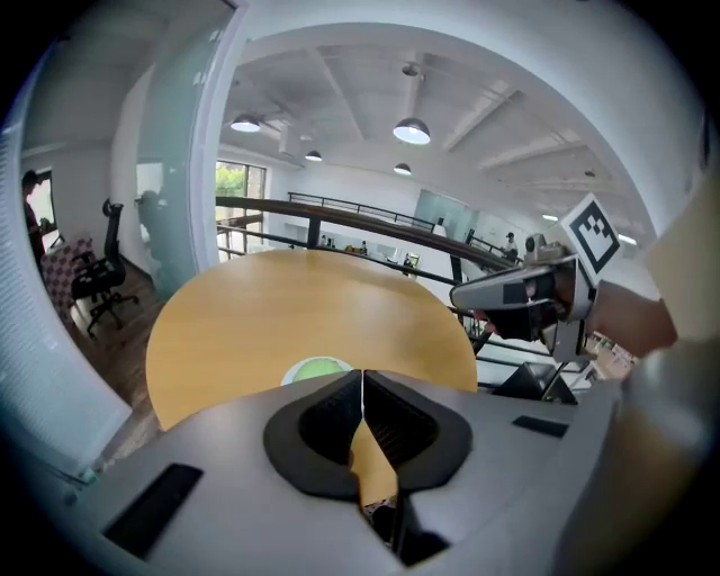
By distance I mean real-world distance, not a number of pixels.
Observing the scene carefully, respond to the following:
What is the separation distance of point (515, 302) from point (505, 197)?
8.246 m

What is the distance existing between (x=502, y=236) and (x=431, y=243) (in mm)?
8001

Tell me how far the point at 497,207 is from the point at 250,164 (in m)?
9.297

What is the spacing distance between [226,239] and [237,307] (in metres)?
5.670

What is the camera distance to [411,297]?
2.192 ft

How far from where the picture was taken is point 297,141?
342.6 cm

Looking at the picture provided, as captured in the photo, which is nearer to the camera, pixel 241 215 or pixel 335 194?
pixel 241 215

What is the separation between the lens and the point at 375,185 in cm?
597.8

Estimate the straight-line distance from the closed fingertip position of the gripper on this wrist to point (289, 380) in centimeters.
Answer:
24.2

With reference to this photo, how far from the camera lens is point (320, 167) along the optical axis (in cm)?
592.4

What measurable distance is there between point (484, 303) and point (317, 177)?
7615 mm

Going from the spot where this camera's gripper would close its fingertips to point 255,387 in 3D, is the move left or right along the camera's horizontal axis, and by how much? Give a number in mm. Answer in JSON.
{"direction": "left", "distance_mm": 193}

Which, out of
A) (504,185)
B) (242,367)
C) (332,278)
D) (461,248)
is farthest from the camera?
(504,185)

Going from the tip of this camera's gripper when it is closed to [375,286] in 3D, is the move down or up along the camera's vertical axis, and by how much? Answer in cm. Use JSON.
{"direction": "up", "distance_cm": 4.8}

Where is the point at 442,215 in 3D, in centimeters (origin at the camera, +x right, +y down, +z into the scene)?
(344.4, -284.8, 620.8)

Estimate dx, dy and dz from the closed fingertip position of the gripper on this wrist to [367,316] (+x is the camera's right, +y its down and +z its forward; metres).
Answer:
(0.019, 0.042, 0.393)

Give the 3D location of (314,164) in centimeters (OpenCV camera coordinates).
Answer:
(-177.3, -488.0, 590.1)

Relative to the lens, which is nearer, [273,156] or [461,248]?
[461,248]

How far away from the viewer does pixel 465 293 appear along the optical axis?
0.165m

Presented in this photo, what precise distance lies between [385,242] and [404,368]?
6.100m

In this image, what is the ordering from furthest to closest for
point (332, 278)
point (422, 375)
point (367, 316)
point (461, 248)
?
point (461, 248), point (332, 278), point (367, 316), point (422, 375)

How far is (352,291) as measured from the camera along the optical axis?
2.015ft

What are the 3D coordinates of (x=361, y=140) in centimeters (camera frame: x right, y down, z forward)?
(12.4, -525.5, 501.7)

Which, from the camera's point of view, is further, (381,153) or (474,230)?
(474,230)

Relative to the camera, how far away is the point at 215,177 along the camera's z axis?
0.789 meters

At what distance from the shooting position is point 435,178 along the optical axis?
5.419 metres

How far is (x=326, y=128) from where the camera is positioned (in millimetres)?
4450
